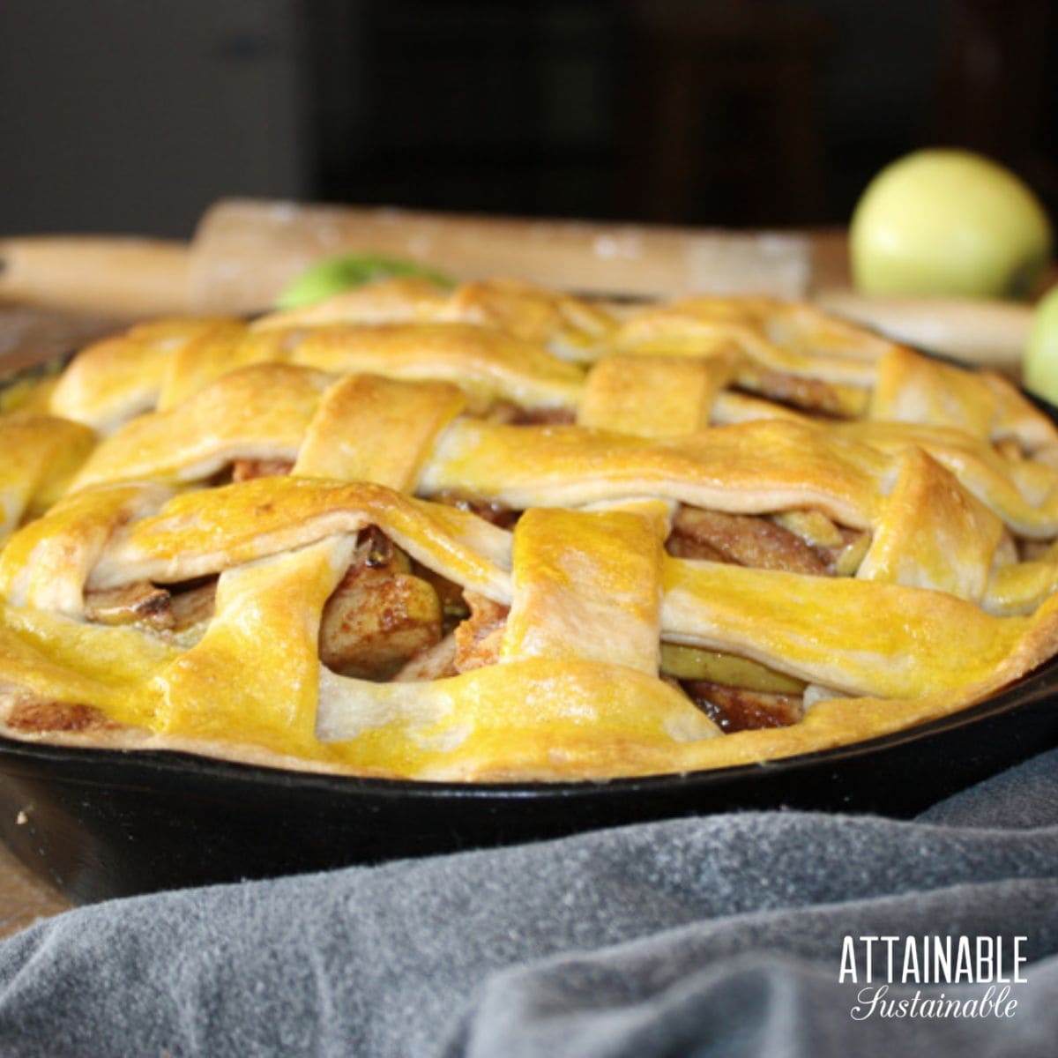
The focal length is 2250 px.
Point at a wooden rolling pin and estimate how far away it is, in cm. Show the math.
Pixel: (942, 324)
Endpoints: (813, 298), (1026, 339)
Size in pixels = √((1026 - 813)² + (339 - 298)²) = 217 px
Physical size ≈ 8.2 cm
Distance from the camera = focal length · physical size / size in pixels = 2250 · 8.2 / 217 = 85.0 cm
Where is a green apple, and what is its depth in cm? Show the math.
Pixel: (948, 229)
Endpoints: (851, 227), (1049, 232)
Size in pixels = √((1049 - 851)² + (232 - 227)²) = 198 px
Physical size ≈ 8.1 cm
Distance from the camera = focal length · physical size / size in pixels = 2250 · 8.1 / 198 = 92.0 cm
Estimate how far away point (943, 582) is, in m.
0.570
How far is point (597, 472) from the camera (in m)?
0.578
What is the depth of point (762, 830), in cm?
50.5
